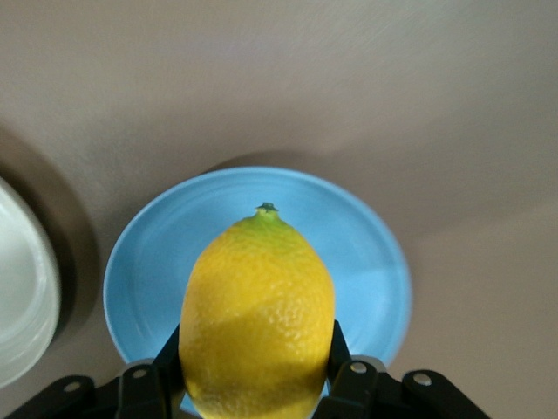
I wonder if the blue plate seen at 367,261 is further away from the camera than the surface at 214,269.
yes
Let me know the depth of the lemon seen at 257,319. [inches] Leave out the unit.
4.3
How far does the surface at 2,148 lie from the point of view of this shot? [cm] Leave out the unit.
21.1
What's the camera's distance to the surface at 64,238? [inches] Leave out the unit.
9.1
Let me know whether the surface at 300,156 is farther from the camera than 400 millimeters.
no
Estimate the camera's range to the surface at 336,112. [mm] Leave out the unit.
203
